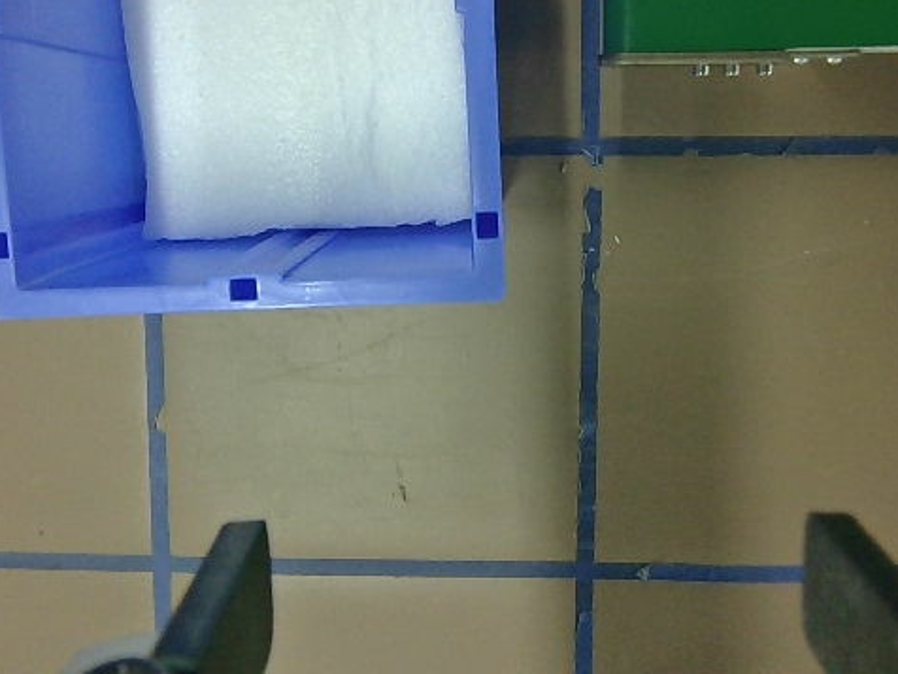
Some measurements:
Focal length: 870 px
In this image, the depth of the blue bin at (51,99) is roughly 14.4 inches.
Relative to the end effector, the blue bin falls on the left.
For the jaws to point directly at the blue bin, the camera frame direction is up.
